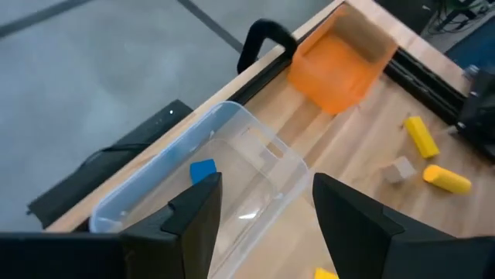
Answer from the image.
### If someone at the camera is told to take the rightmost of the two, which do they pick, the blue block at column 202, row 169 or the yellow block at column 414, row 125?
the yellow block

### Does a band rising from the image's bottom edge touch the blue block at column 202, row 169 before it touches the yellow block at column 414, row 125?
yes

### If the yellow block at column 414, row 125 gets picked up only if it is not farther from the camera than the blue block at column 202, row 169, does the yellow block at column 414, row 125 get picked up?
no

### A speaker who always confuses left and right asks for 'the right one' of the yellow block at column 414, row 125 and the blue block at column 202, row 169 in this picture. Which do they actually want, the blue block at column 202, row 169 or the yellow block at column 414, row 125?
the blue block

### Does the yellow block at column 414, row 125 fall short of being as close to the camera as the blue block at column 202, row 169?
yes

